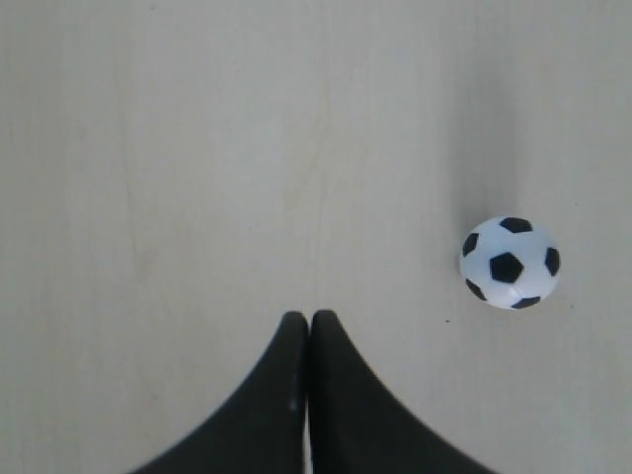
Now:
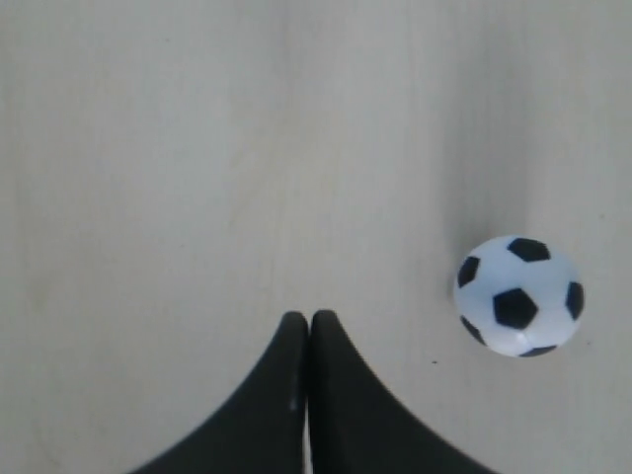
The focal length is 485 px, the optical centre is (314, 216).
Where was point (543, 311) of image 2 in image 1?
[528, 268]
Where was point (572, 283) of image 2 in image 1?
[549, 248]
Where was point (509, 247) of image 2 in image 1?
[500, 223]
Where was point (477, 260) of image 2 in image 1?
[477, 235]
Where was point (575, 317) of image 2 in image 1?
[553, 273]
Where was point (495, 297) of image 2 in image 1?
[490, 260]
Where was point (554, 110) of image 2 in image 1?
[534, 116]
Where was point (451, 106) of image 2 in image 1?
[452, 116]
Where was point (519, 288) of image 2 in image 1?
[509, 252]
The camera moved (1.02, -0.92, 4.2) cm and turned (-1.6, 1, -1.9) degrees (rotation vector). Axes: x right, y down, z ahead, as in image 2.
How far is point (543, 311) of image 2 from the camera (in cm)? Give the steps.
Match in image 1: (528, 268)
Lens distortion: small
With the camera's turn undone = (528, 268) rotated by (1.6, -1, 1.9) degrees = (516, 261)
Disparity in y = 261 - 311 = -50 px
Pixels from centre = 261 - 216 = 45 px
Depth = (focal length × move down - pixels from centre × move ahead) / disparity = (485 × (-0.92) - 45 × 4.2) / (-50) = (-446.2 - 189) / (-50) = -635.2 / (-50) = 12.7 cm
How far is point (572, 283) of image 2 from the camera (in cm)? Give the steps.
Match in image 1: (549, 248)
Lens distortion: small
With the camera's turn undone = (549, 248) rotated by (1.6, -1, 1.9) degrees = (537, 242)
Disparity in y = 242 - 283 = -41 px
Pixels from centre = 242 - 216 = 26 px
Depth = (focal length × move down - pixels from centre × move ahead) / disparity = (485 × (-0.92) - 26 × 4.2) / (-41) = (-446.2 - 109.2) / (-41) = -555.4 / (-41) = 13.5 cm
